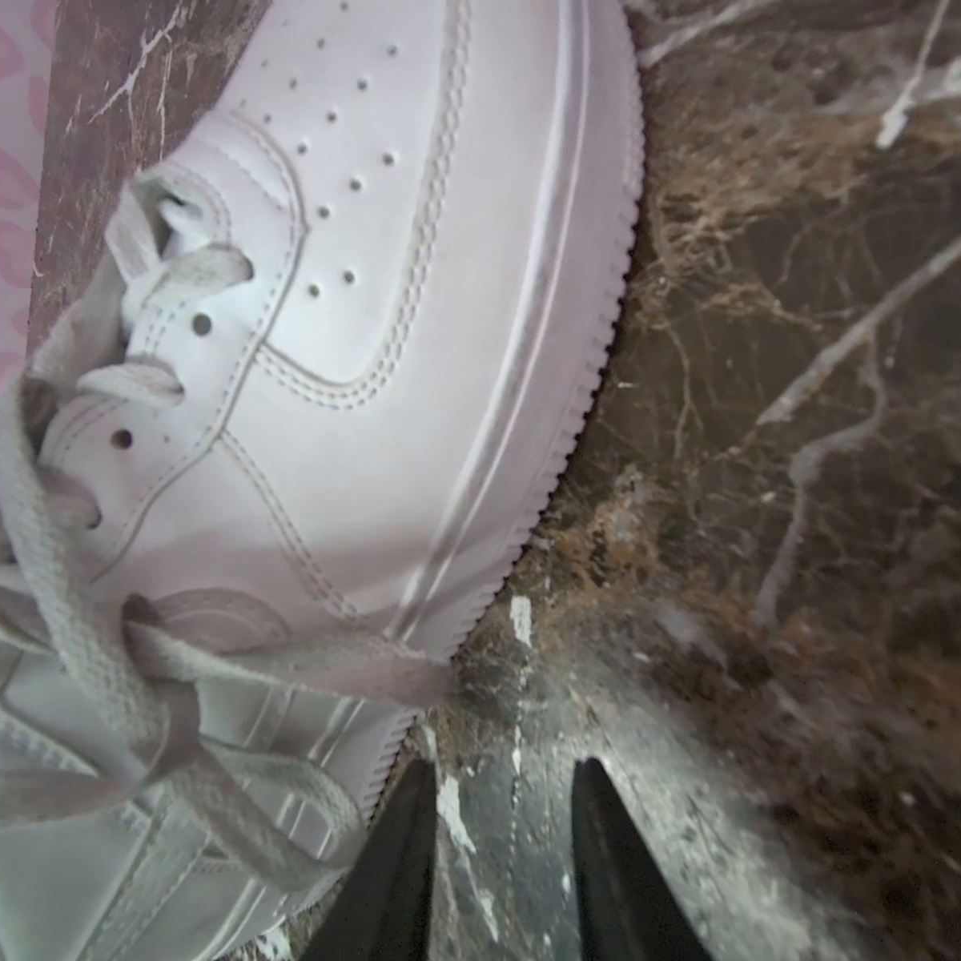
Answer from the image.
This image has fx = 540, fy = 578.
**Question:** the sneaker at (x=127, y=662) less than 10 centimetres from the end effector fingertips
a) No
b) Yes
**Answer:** b

